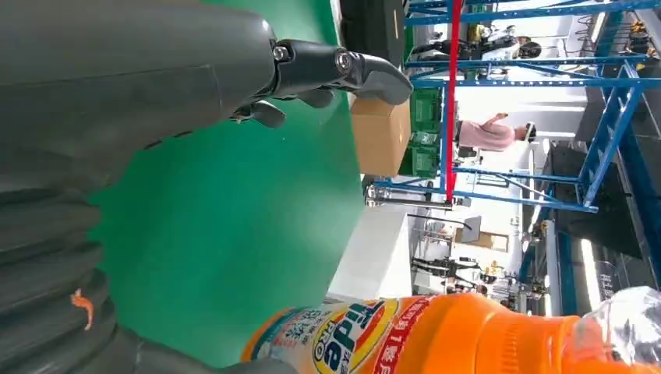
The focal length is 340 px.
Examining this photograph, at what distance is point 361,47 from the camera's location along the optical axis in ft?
2.618

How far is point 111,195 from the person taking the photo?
12.67 inches

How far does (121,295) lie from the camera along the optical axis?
0.337 m
